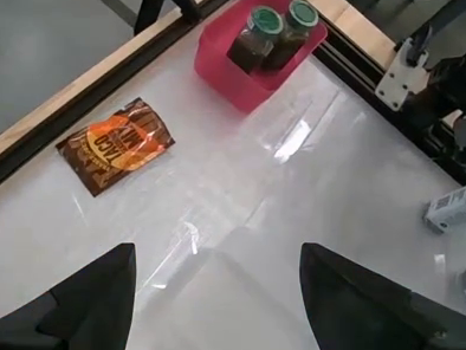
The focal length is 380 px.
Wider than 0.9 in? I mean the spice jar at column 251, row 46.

yes

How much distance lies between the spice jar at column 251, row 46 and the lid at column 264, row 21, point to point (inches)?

1.3 in

